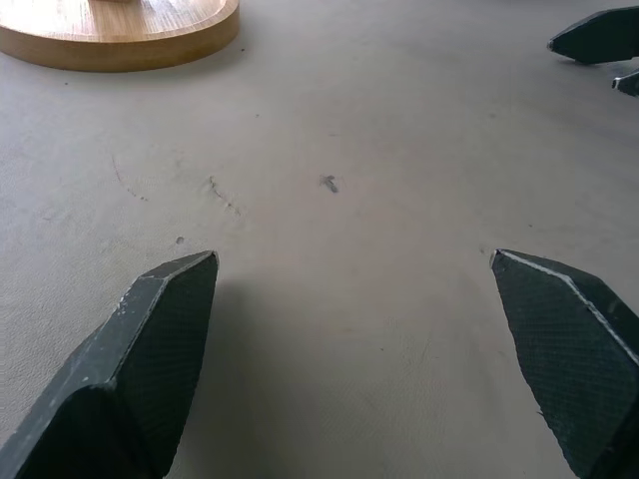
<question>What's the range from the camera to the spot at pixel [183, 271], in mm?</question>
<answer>82 mm.</answer>
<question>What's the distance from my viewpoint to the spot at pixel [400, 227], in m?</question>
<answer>Around 0.129 m.</answer>
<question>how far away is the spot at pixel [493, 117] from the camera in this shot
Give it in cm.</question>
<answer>It's 18.8 cm away.</answer>
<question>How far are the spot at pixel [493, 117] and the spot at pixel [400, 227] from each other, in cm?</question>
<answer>Estimated: 9.9 cm.</answer>
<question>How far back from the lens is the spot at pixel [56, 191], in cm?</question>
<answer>It's 12.4 cm away.</answer>
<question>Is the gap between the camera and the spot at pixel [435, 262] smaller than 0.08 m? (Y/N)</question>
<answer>N.</answer>
